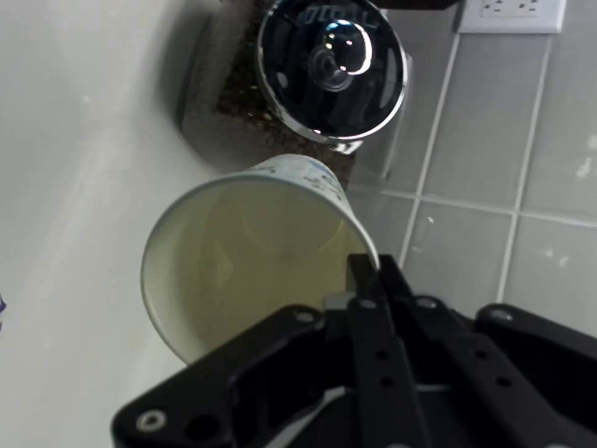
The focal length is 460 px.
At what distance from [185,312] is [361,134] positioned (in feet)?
0.765

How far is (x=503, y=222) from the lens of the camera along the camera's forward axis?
47.1 cm

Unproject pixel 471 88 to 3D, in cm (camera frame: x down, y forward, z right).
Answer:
(-15.5, 52.5, 19.6)

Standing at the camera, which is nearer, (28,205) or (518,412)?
(518,412)

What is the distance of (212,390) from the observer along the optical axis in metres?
0.092

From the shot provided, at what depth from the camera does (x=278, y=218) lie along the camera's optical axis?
0.707 feet

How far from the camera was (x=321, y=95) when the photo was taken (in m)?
0.361

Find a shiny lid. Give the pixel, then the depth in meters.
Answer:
(331,69), 0.361 meters

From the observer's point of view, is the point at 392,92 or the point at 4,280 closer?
the point at 4,280

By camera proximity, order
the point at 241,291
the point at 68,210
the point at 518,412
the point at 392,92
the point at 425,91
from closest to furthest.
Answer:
1. the point at 518,412
2. the point at 241,291
3. the point at 68,210
4. the point at 392,92
5. the point at 425,91

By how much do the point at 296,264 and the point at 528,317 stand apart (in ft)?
0.379

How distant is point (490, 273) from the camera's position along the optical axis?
46.1 cm

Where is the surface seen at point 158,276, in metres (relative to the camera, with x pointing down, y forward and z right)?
(0.020, 0.174, -0.054)

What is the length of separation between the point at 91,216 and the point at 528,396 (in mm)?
348

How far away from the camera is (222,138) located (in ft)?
1.344

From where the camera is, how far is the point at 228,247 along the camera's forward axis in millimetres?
210

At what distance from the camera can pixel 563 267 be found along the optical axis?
0.439 meters

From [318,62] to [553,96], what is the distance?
0.285 metres
